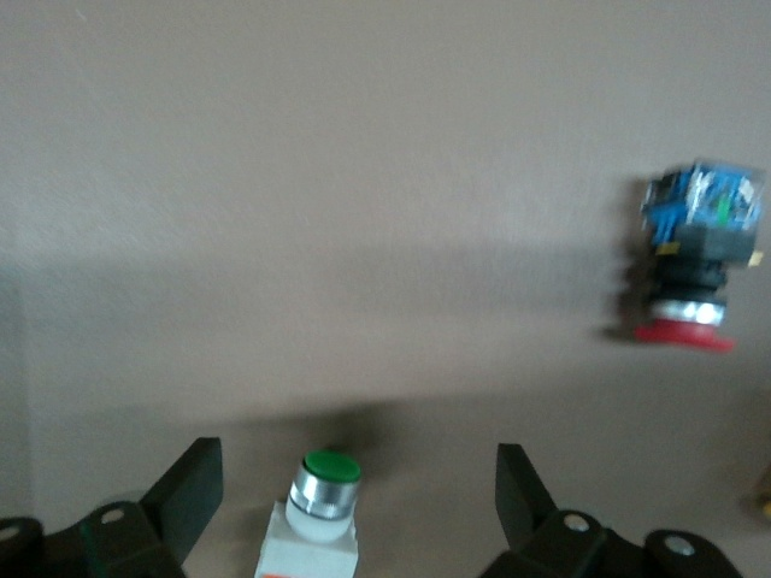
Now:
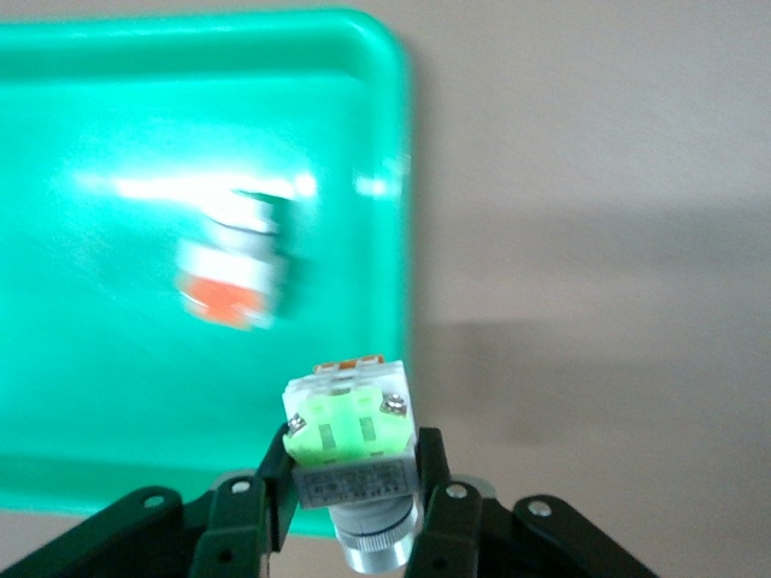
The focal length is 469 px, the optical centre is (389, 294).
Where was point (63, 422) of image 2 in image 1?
out of view
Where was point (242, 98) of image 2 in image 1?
out of view
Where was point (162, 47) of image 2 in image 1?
out of view
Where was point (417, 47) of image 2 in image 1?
out of view
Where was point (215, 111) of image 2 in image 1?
out of view
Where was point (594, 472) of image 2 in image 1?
out of view
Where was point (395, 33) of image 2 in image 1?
out of view
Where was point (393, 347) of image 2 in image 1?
out of view
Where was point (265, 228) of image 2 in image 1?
out of view
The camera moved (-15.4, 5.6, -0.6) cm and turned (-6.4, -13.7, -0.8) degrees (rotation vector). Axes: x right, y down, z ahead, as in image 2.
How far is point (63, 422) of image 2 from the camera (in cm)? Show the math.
Match in image 1: out of view, so can't triangulate
Depth ≈ 27.3 cm
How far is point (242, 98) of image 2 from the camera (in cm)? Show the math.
Match in image 1: out of view, so can't triangulate
Depth ≈ 22.7 cm
